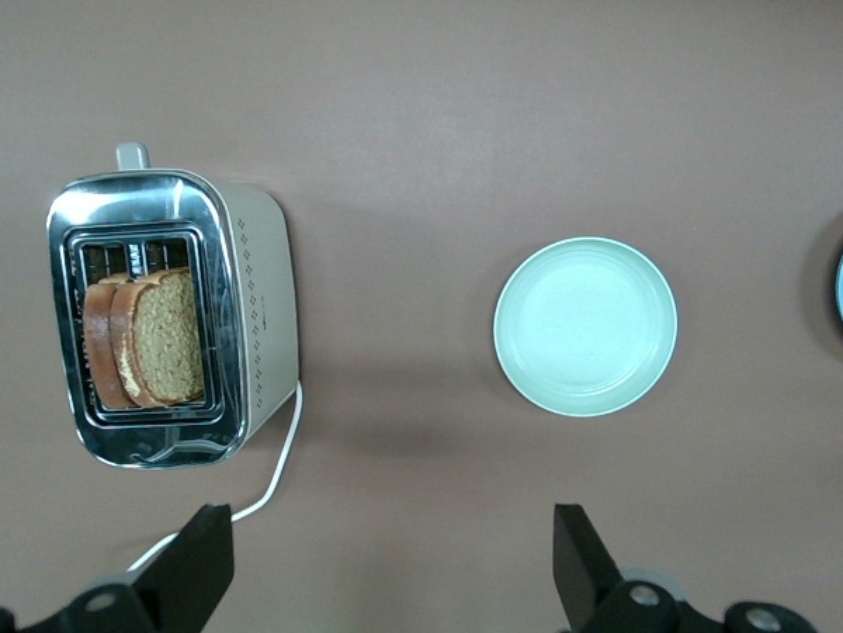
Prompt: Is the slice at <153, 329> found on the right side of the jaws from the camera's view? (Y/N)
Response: N

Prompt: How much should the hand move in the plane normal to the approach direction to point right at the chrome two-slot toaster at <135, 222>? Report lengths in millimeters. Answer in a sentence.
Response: In the gripper's own frame, pointing the fingers straight at the chrome two-slot toaster at <135, 222> calls for a shift of 222mm to the left and 105mm up.

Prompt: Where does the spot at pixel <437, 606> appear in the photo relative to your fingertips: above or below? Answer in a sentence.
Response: The spot at pixel <437, 606> appears below the fingertips in the photo.

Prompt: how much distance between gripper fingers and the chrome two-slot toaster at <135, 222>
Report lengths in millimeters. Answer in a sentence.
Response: The chrome two-slot toaster at <135, 222> is located 369mm from the end effector's fingertips.

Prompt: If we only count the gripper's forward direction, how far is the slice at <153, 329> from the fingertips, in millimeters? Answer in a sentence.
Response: The remaining forward travel before the fingers are even with the slice at <153, 329> is 256mm.

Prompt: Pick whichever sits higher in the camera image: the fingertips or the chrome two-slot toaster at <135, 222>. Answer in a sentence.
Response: The chrome two-slot toaster at <135, 222> is higher in the camera image.

